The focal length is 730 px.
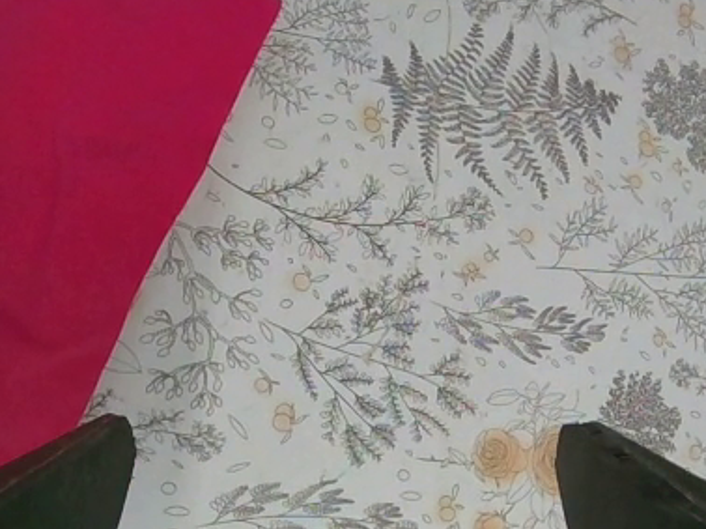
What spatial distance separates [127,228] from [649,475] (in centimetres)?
26.1

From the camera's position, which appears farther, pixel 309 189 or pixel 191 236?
pixel 309 189

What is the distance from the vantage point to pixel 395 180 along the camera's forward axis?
389 mm

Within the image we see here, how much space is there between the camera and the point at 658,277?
0.439 m

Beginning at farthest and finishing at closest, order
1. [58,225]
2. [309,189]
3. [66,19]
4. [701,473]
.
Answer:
[701,473] → [309,189] → [66,19] → [58,225]

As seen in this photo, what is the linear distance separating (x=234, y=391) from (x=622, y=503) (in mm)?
248

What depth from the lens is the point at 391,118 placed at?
394 mm

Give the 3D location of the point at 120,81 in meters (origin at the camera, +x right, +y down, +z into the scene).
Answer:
(-0.102, -0.080, 0.330)

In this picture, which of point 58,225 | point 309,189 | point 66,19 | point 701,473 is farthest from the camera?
point 701,473

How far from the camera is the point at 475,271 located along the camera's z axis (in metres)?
0.395

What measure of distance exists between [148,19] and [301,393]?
0.185 m

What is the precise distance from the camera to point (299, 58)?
0.382m

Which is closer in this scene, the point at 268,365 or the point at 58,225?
the point at 58,225

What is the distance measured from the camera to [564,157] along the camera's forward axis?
0.429 m

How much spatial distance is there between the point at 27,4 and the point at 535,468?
33.2 centimetres

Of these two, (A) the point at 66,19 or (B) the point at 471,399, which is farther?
(B) the point at 471,399

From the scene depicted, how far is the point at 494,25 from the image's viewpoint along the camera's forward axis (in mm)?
428

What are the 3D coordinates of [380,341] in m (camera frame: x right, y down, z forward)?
(0.014, 0.039, 0.369)

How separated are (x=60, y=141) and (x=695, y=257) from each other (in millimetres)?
367

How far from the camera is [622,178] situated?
44.2 centimetres

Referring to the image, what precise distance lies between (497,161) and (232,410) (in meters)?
0.201

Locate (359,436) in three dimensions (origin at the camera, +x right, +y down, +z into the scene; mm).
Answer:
(3, 86, 356)

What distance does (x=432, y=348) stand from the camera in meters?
0.378
